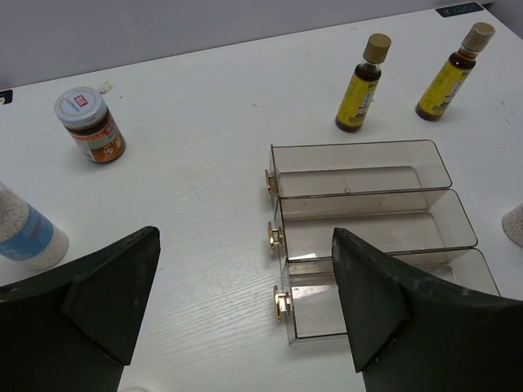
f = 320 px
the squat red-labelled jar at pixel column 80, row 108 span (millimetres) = 105
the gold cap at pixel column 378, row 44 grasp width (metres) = 0.027
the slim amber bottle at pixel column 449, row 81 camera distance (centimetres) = 47.2
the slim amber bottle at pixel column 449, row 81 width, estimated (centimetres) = 3.6
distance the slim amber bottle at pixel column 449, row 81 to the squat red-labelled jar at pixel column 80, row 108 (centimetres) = 52.2
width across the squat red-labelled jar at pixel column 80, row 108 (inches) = 2.2
